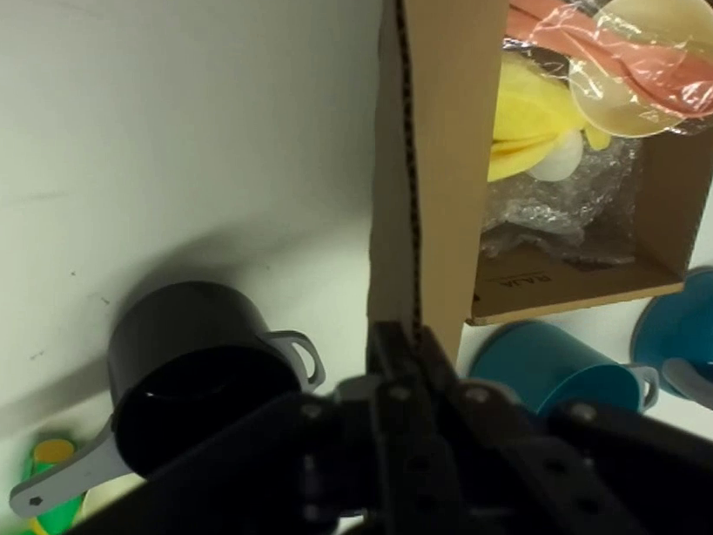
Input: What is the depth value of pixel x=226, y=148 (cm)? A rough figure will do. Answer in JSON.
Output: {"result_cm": 40}
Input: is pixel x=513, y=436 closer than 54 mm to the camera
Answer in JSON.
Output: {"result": false}
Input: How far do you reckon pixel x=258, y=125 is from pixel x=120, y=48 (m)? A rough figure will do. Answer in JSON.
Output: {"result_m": 0.09}
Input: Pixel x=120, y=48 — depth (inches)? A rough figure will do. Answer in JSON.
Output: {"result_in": 14}
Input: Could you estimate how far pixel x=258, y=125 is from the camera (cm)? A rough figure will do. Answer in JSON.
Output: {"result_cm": 40}
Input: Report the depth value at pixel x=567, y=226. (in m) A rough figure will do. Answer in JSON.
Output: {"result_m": 0.51}
